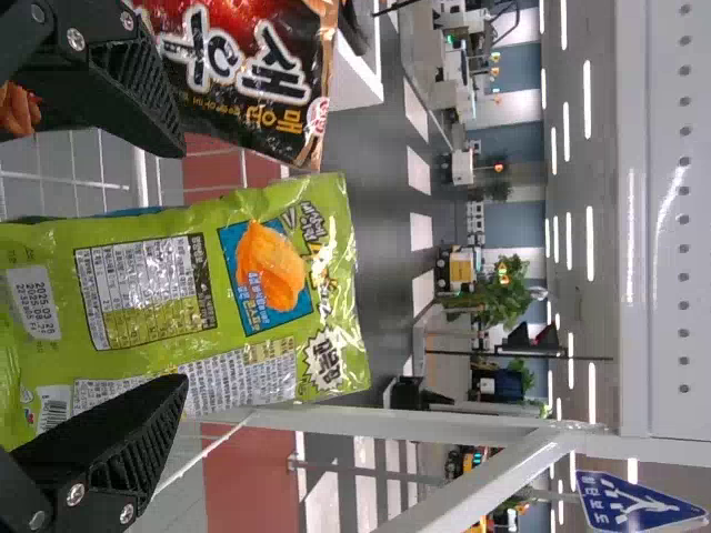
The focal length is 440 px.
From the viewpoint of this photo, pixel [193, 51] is 9.7 in away.
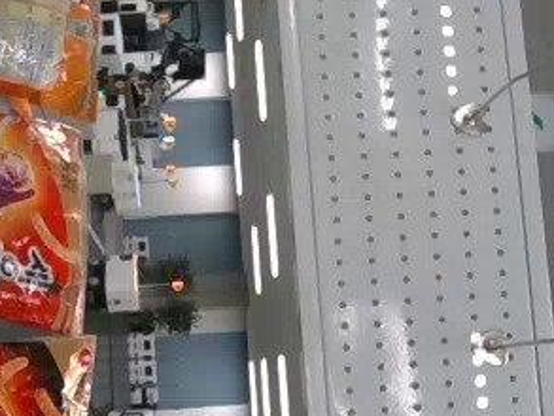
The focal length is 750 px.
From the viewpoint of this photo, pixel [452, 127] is 24.1 in away.
